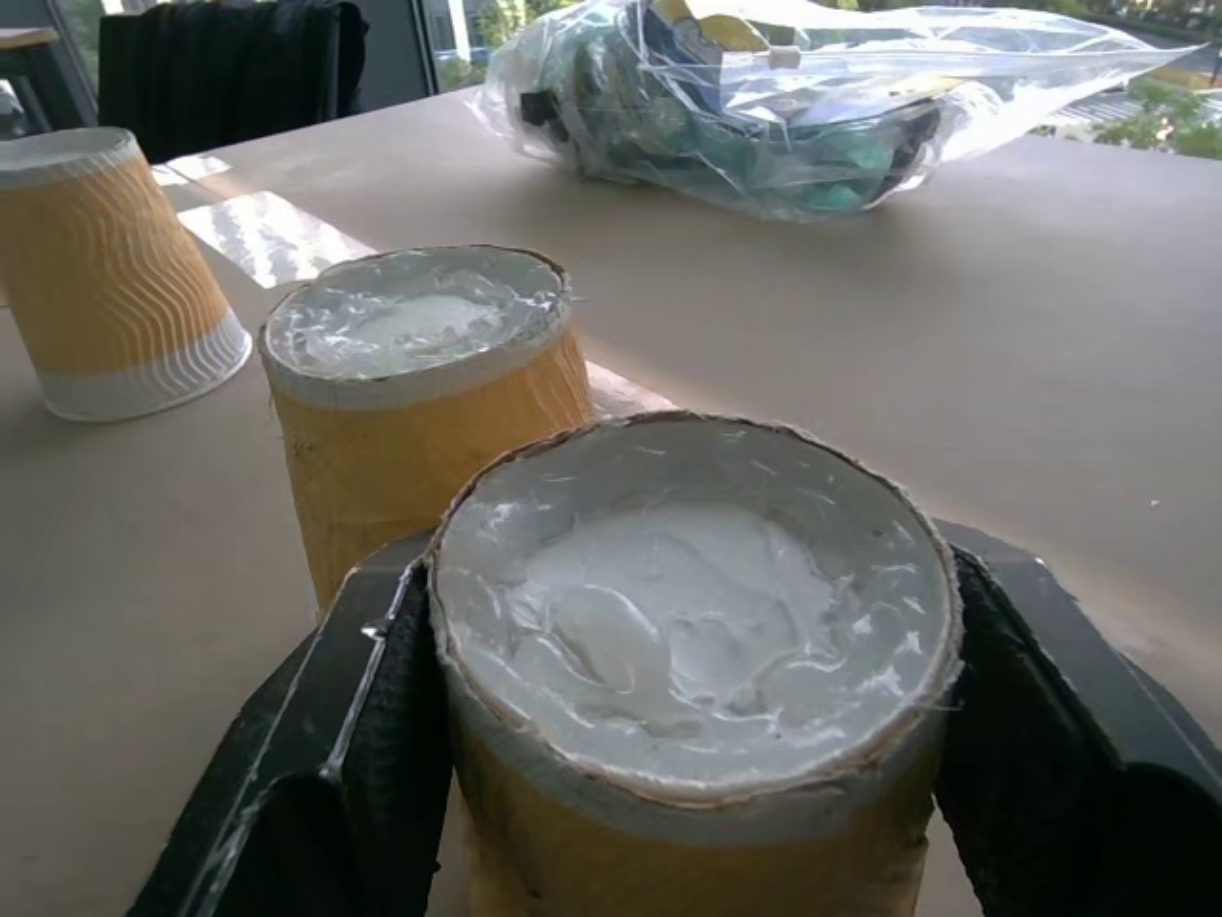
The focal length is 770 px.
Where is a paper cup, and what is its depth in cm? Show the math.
Position in the image: (128, 329)
Endpoints: (57, 132), (161, 407)
Span in the image = √((161 - 57)² + (407 - 132)²) = 294 px
Actual span ≈ 9.6 cm
Depth = focal length · actual span / span in the image = 770 · 9.6 / 294 = 25.1 cm
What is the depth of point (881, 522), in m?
0.078
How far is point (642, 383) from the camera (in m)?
0.264
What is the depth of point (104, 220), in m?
0.239
